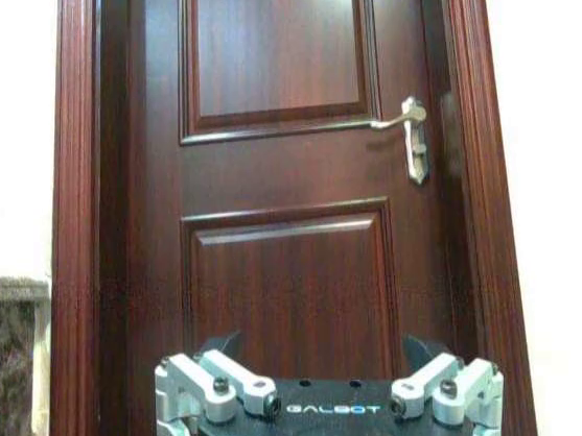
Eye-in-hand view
What's the depth to the point at (483,94), in cm? Digits only.
Answer: 63.1
How far is the point at (219,309) from me, looking through this camera, in cm? Digits only.
Answer: 73.1
Tell me how far into the scene the point at (333,49) sits, measured from the camera. In cm, please. Digits only.
Answer: 78.7
Does the point at (557,352) appear closer to the camera than the point at (132,66) in this picture? Reply YES or NO.
Answer: YES.
